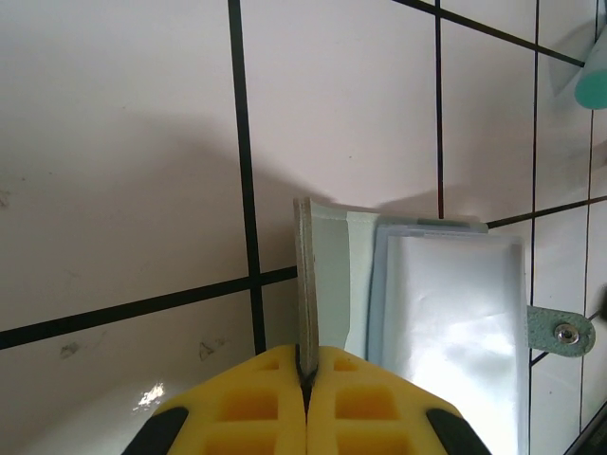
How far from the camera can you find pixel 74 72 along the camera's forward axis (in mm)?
85

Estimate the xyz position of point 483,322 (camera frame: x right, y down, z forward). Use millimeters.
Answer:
(69, 35, 142)

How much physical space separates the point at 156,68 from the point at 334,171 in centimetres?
6.5

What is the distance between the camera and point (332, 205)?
134 millimetres

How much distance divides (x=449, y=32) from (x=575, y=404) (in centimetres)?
31.6

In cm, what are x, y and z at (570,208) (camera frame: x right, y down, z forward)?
(19.6, -1.6, 27.0)

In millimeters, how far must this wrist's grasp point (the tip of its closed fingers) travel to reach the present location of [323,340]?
40

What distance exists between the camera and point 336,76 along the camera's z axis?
0.131 metres

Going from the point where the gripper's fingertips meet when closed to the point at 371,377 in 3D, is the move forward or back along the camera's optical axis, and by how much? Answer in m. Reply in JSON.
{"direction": "back", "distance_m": 0.020}

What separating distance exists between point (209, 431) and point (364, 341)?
0.314 feet

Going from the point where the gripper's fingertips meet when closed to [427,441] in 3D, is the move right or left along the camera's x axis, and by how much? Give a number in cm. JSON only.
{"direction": "right", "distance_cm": 1.7}

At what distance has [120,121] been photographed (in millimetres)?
91

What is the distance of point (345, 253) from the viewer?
0.137m

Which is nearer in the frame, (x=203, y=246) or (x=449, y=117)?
(x=203, y=246)

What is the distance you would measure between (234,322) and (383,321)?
0.058m

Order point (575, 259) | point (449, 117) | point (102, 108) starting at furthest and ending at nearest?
1. point (575, 259)
2. point (449, 117)
3. point (102, 108)

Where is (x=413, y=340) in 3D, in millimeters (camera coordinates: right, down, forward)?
(41, 41, 136)

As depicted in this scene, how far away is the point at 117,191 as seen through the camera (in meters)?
0.092

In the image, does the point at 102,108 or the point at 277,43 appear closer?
the point at 102,108

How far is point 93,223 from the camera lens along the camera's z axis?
8.9 cm

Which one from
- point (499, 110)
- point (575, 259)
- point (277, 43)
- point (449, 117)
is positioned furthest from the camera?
point (575, 259)

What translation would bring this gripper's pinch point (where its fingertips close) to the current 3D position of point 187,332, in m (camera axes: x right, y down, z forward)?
(-0.034, -0.005, 0.011)

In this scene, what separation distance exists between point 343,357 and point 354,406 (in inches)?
0.55

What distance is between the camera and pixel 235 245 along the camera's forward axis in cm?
11.2

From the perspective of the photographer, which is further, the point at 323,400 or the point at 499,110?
the point at 499,110

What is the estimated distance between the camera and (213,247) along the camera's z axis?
0.108 metres

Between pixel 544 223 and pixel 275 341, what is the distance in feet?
0.699
